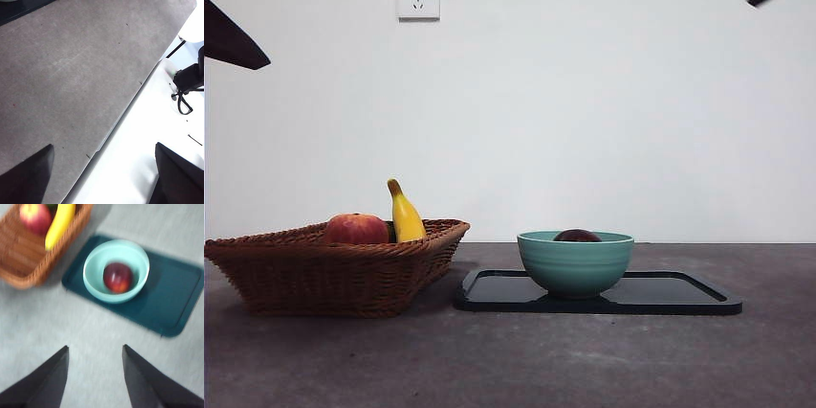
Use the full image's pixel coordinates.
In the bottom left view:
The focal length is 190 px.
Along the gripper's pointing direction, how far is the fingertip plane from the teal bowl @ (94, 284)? 26.4 centimeters
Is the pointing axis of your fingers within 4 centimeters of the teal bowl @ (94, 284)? Yep
